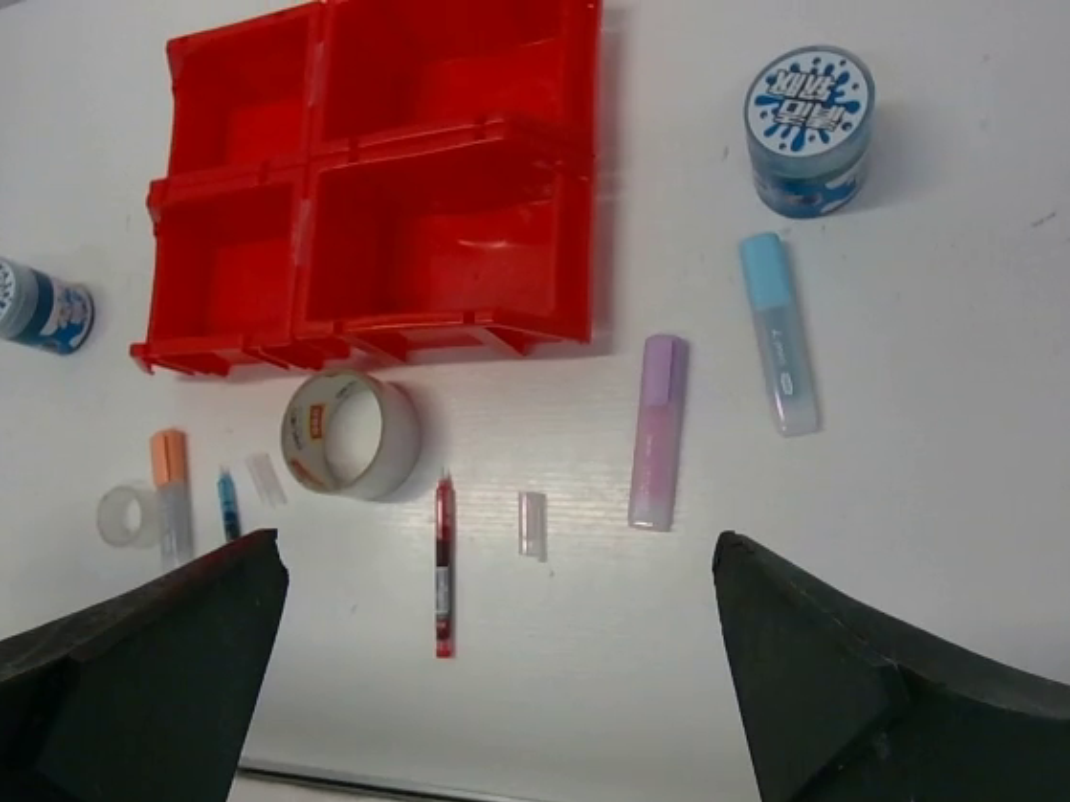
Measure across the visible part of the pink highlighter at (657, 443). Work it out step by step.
Real size ≈ 11.6 cm
Edges: (649, 528), (668, 336)
Size in pixels = √((668 - 649)² + (528 - 336)²) = 193 px
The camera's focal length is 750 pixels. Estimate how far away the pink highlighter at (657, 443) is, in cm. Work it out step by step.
Distance from the camera = focal length × real size / size in pixels = 750 × 11.6 / 193 = 45.1 cm
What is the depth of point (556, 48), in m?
0.517
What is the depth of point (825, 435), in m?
0.423
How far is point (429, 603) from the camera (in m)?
0.500
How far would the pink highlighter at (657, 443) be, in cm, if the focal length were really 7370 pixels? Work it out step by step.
Distance from the camera = focal length × real size / size in pixels = 7370 × 11.6 / 193 = 443.0 cm
